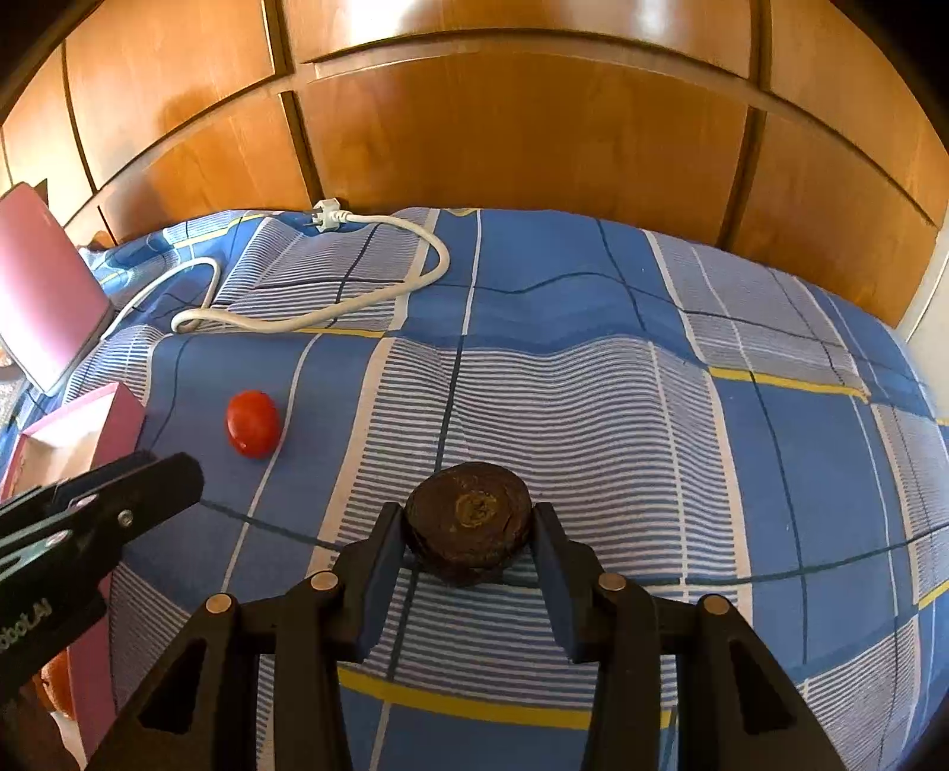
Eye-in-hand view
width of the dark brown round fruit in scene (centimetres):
3.8
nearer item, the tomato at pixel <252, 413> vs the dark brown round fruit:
dark brown round fruit
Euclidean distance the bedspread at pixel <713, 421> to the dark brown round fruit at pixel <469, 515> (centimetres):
11.8
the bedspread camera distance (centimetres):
13.8
